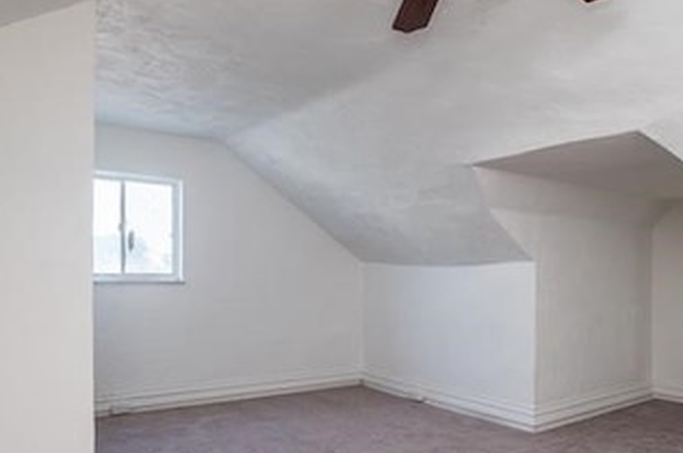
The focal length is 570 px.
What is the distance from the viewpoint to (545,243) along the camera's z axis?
3.90 m

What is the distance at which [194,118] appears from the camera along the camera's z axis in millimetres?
4442

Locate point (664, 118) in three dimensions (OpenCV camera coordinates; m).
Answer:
(1.45, -0.48, 2.42)

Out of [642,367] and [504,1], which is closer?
[504,1]

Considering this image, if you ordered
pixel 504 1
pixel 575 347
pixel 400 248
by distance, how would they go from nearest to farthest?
pixel 504 1 → pixel 575 347 → pixel 400 248

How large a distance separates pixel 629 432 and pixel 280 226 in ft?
11.4

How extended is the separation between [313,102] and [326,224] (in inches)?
74.2

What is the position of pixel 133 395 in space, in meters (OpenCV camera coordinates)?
(-1.60, 1.36, 4.67)

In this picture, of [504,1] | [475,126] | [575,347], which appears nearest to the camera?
[504,1]

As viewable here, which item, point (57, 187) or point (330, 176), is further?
point (330, 176)

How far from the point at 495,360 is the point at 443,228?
1.05 metres

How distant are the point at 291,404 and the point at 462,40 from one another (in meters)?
3.33

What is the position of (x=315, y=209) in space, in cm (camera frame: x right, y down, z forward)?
(-19, -13, 529)

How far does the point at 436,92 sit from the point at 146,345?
3.18 meters

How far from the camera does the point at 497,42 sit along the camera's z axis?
2539mm

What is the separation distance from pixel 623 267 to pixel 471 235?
1.49m

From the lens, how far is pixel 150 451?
3522 millimetres

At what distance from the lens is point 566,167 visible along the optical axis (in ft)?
11.5

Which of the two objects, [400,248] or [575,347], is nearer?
[575,347]

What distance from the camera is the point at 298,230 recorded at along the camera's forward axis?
5.58 m

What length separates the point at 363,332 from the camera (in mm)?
5716

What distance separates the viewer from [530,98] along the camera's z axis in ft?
9.13

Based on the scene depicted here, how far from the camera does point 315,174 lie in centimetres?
462
